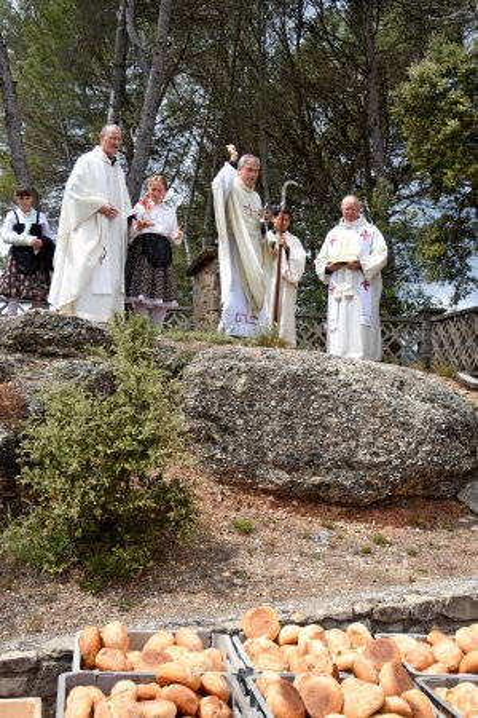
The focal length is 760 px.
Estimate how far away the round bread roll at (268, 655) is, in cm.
236.7
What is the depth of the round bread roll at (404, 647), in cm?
256.2
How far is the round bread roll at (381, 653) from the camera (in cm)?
236.1
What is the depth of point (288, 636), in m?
2.613
